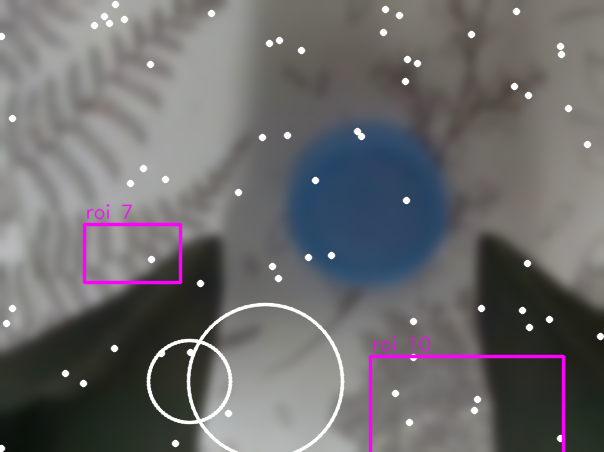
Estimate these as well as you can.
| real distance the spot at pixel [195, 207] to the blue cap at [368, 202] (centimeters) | 4 |
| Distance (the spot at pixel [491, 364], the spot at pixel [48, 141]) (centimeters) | 10 |
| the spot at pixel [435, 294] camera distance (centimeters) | 17 |
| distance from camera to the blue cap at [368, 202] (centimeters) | 15 |
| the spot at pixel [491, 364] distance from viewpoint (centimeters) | 13 |
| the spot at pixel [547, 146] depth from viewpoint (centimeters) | 15 |
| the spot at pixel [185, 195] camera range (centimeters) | 16 |
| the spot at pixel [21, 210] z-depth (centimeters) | 16 |
